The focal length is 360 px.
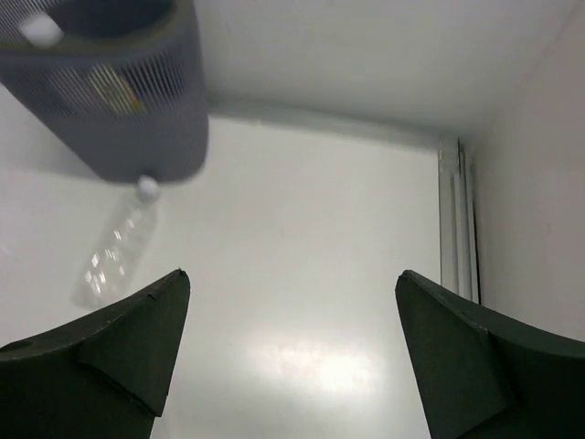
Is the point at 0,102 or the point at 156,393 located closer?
the point at 156,393

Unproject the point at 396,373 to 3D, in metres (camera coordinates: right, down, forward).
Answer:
(0.143, 0.220, 0.527)

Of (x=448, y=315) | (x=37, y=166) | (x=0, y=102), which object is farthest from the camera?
(x=0, y=102)

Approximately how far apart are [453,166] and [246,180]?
1.303 feet

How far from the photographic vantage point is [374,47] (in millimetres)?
594

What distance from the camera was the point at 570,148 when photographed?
1.541 feet

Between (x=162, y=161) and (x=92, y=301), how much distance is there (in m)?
0.235

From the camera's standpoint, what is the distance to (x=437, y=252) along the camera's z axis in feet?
1.996

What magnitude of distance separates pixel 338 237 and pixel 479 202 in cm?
30.0

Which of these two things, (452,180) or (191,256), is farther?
(452,180)

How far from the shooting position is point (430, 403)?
113 mm

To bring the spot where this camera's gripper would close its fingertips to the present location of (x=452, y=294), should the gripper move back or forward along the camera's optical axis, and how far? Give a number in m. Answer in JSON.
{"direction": "back", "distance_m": 0.038}

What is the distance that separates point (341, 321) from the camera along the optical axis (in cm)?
55.1

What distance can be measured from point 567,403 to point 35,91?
1.653ft

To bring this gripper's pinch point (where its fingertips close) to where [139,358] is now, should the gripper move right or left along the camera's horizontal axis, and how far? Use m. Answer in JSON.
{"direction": "left", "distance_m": 0.042}

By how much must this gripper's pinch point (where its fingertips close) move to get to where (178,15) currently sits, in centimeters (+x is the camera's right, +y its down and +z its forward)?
(-12.2, -23.8, 22.0)

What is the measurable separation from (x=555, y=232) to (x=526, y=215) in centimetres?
6.9

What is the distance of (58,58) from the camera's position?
1.118 feet

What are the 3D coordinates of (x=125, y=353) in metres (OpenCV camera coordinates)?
(-0.044, 0.033, 0.091)

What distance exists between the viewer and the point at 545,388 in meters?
0.062

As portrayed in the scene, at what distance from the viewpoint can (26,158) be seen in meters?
0.620

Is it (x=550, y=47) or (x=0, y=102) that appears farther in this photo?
(x=0, y=102)

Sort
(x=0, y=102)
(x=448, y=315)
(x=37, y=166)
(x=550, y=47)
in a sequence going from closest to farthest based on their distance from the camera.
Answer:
(x=448, y=315)
(x=550, y=47)
(x=37, y=166)
(x=0, y=102)

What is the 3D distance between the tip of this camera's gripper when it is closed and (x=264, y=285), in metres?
0.424

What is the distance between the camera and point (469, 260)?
0.618 metres

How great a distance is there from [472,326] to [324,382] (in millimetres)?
474

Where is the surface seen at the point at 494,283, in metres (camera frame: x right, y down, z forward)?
(0.329, 0.099, 0.600)
